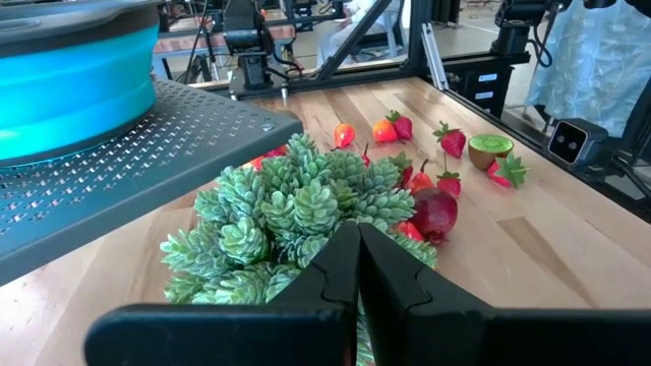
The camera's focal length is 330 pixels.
In this shot, which object is closer to the gripper's fingertips, the plant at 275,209 or the blue bowl at 77,95?
Answer: plant
To put the perforated metal stand at 73,196 where the plant is, should it go right or left in the photo?
Answer: right
Is advancing the gripper 5.3 in enough to take its fingertips past the perforated metal stand at 73,196?
Answer: Yes.
Relative to where the perforated metal stand at 73,196 is in the frame, is the blue bowl at 77,95 up or down?
Answer: up
